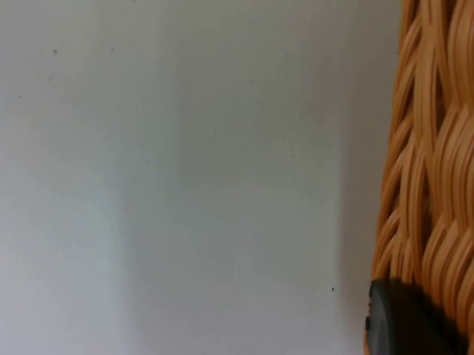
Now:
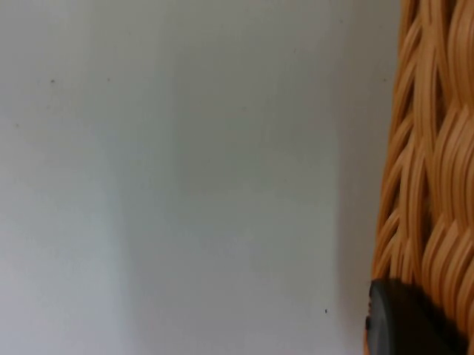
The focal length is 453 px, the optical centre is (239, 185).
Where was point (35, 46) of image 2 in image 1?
[37, 16]
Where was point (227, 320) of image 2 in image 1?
[233, 298]
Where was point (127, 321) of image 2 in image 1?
[134, 297]
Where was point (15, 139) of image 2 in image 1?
[18, 112]
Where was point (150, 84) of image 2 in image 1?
[155, 56]
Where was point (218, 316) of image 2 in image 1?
[224, 294]
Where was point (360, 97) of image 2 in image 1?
[371, 71]
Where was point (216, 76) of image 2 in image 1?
[223, 48]
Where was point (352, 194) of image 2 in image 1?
[361, 172]
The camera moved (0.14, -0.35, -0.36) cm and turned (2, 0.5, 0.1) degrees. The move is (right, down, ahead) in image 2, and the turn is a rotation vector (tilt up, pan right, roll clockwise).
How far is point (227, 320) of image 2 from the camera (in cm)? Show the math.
Same point in image 1: (233, 298)
Lens distortion: small
Corrected for the turn = (233, 298) rotated by (-2, -0.5, -0.1) degrees = (229, 315)
Disparity in y = 315 - 320 = -5 px, too small to triangulate
Depth ≈ 21.4 cm
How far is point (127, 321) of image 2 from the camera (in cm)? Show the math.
Same point in image 1: (134, 297)
Lens distortion: small
Corrected for the turn = (134, 297) rotated by (-2, -0.5, -0.1) degrees = (129, 314)
Disparity in y = 314 - 321 = -7 px, too small to triangulate
Depth ≈ 19.8 cm
